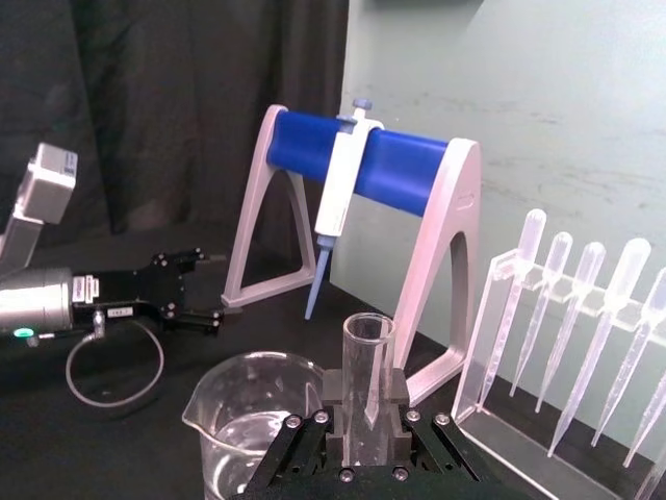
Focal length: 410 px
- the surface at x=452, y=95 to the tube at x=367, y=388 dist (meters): 0.730
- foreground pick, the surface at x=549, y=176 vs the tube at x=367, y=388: tube at x=367, y=388
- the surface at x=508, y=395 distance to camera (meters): 0.439
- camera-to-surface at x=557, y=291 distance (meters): 0.321
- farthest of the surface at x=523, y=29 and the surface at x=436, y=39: surface at x=436, y=39
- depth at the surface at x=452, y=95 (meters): 0.754
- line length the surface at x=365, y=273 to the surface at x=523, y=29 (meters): 0.607
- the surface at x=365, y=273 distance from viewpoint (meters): 1.037
